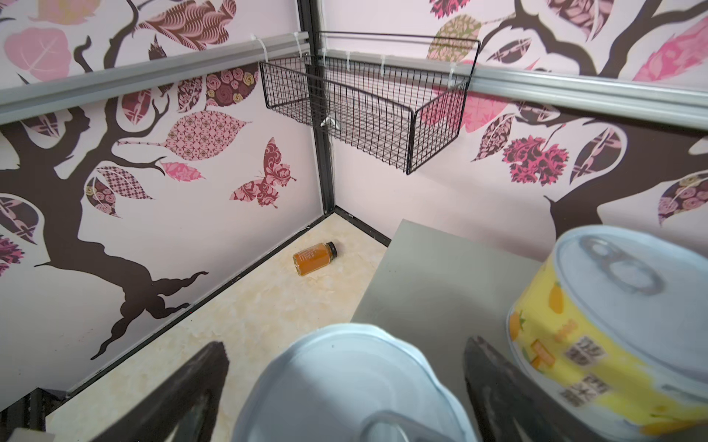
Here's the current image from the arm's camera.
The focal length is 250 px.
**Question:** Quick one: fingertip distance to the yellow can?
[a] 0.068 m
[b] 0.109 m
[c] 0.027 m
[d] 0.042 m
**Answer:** b

